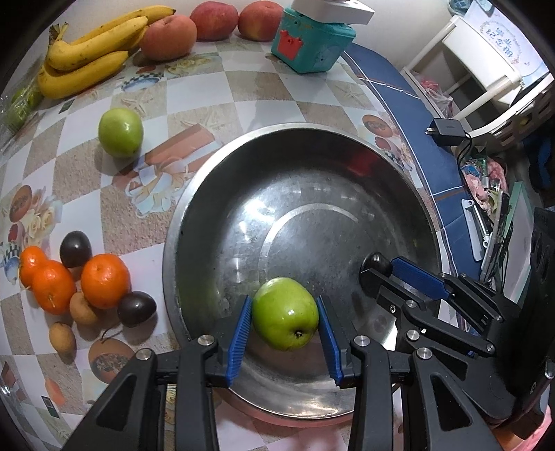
Input: width of the green apple at (x=284, y=314)? Tell me briefly.
Output: Best guess: 3.8 centimetres.
Input: Need depth of the checked tablecloth at (x=242, y=86) from the camera. Tell me briefly.
Output: 18.1 centimetres from the camera.
Input: How far away does the green apple at (x=284, y=314) sit from the point where this was shot? Tell me briefly.
Output: Maybe 9.6 centimetres.
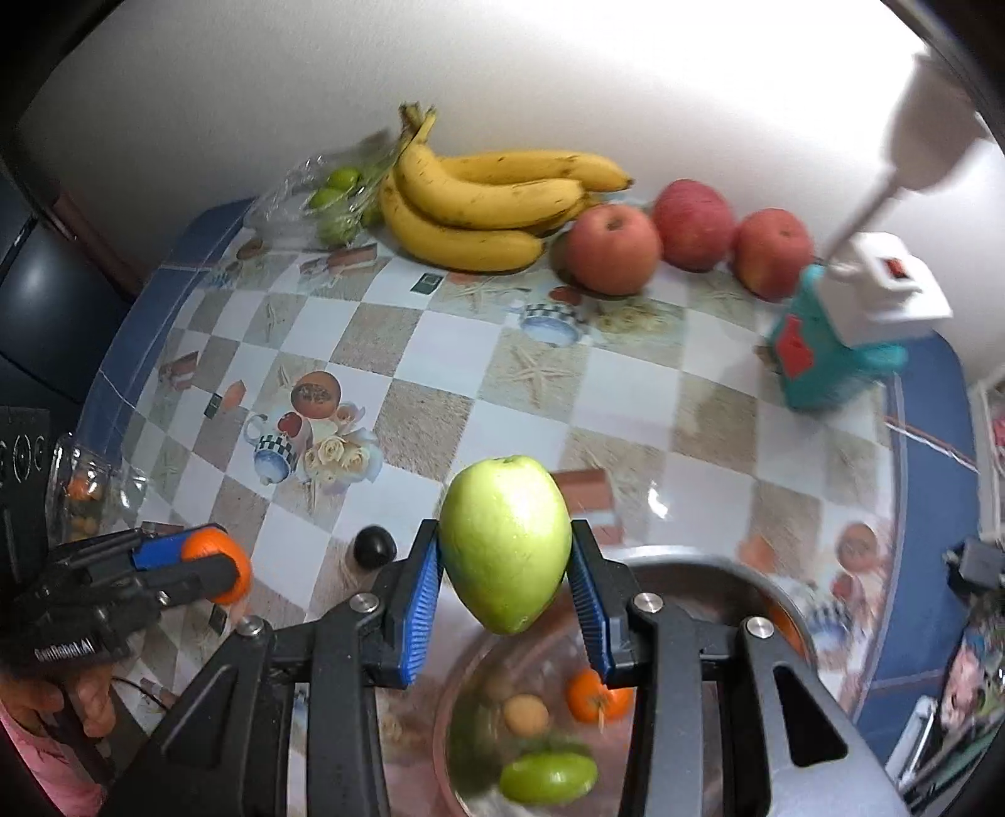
Input: width of the green fruit at (x=506, y=544)? Tell me briefly.
Output: Best guess: 3.9 centimetres.
Input: Need depth of the bananas at (x=484, y=202) from the camera. Tell me briefly.
Output: 25.6 centimetres from the camera.
Input: How far away does the green fruit at (x=506, y=544) sit from the point where this was shot? Tell me briefly.
Output: Maybe 9.8 centimetres.
